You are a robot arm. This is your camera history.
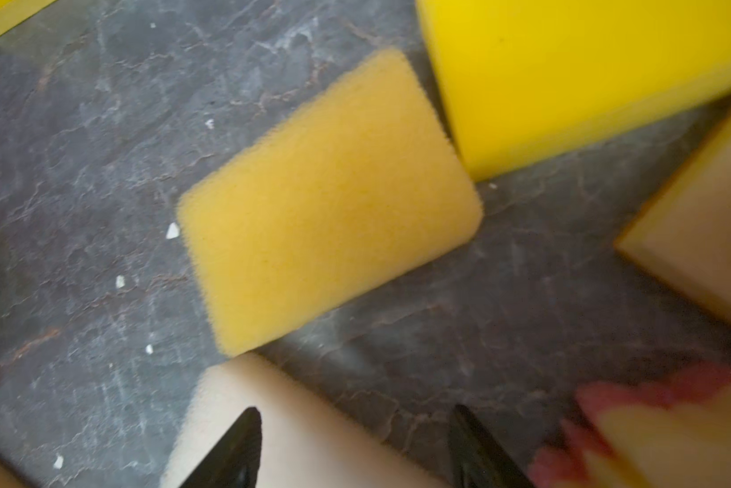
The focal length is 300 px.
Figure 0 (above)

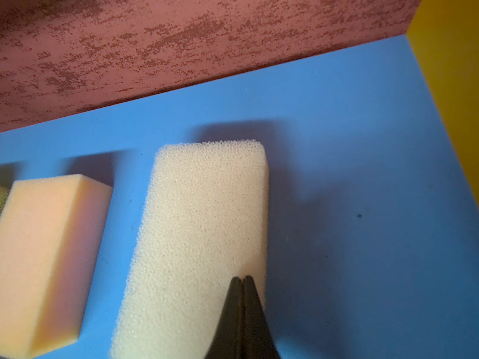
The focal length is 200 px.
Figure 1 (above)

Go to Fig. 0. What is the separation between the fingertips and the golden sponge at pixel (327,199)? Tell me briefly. I'd put it at 0.070 metres.
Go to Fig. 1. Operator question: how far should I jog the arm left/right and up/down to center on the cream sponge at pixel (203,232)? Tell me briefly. Roughly 0.016 metres left and 0.017 metres up.
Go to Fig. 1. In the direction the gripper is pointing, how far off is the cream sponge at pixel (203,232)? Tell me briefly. Something like 0.017 metres.
